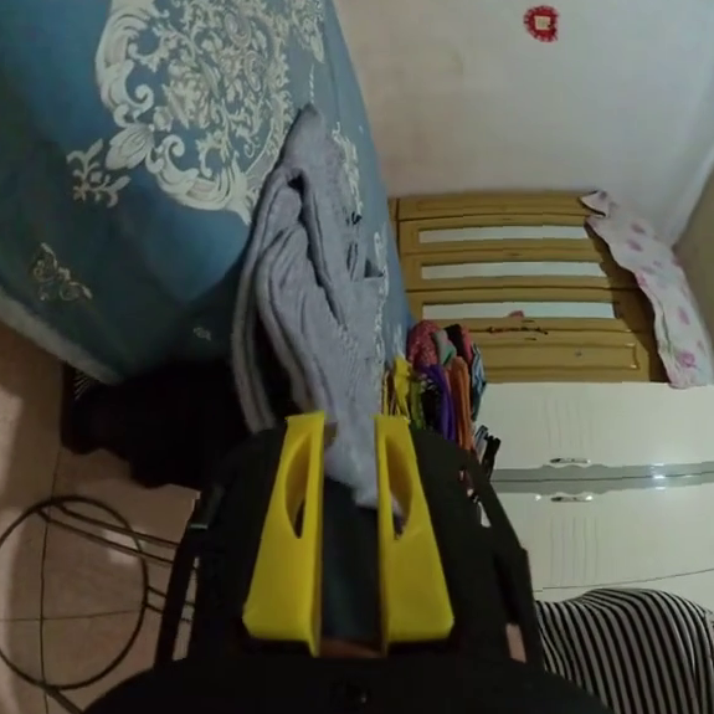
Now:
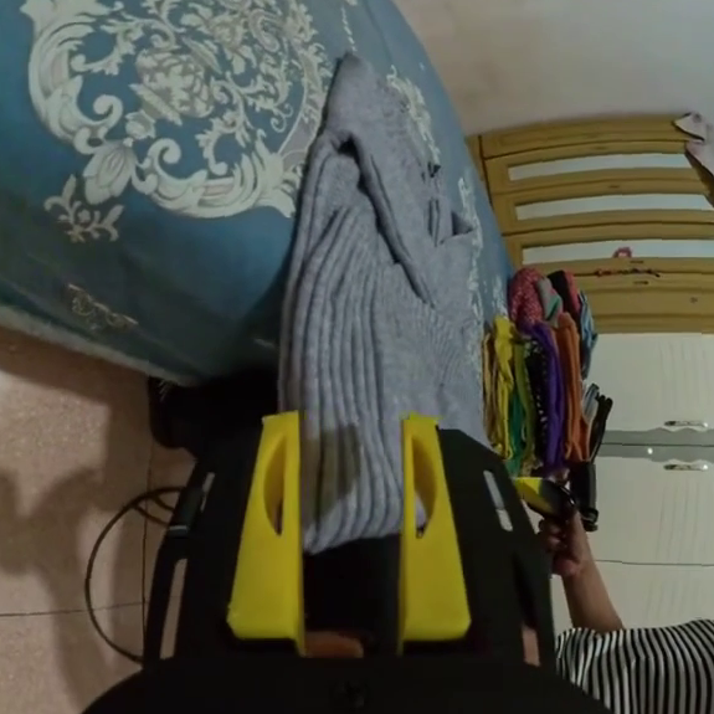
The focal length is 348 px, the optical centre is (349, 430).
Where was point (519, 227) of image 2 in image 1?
[422, 286]
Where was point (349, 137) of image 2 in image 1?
[300, 174]
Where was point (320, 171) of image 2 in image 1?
[275, 196]
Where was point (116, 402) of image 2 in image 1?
[29, 397]
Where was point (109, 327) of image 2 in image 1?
[59, 299]
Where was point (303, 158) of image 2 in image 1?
[261, 183]
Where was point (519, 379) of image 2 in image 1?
[414, 412]
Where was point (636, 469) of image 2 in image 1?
[522, 503]
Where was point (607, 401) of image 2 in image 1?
[495, 441]
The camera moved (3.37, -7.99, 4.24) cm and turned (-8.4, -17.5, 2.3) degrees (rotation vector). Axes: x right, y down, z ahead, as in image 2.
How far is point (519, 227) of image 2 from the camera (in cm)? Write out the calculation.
In image 1: (422, 286)
Lens distortion: too large to triangulate
Estimated depth ~ 214.5 cm
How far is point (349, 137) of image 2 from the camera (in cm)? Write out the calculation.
In image 1: (300, 174)
Lens distortion: too large to triangulate
Estimated depth ~ 32.8 cm
